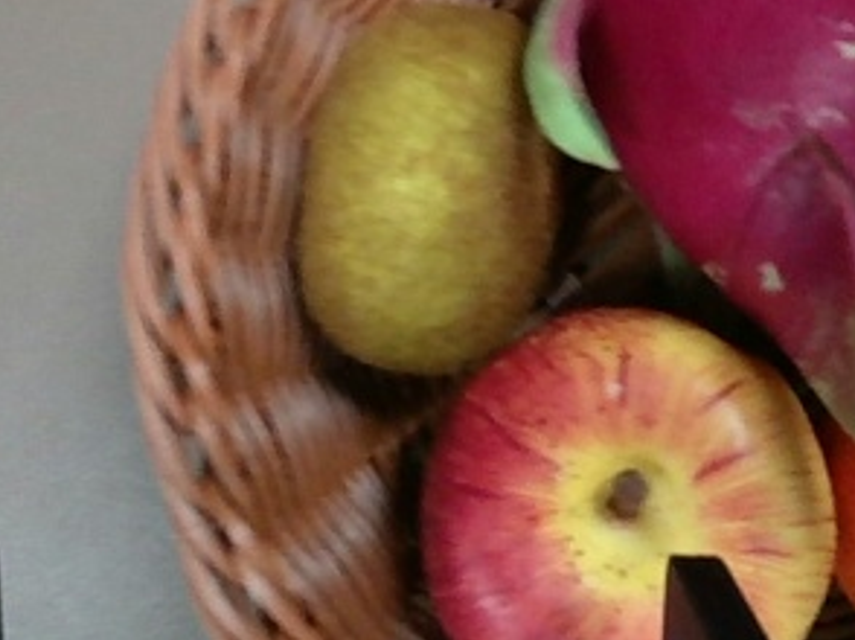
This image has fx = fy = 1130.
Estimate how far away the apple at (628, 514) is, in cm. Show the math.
Real size ~ 7.1 cm
Endpoints: (443, 624), (804, 411)
Size in the image = sqrt((804 - 443)**2 + (624 - 411)**2) = 419 px
Distance from the camera = focal length * real size / size in the image = 1130 * 7.1 / 419 = 19.1 cm
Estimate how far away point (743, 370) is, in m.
0.191
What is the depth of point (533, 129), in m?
0.200
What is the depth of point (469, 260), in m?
0.197
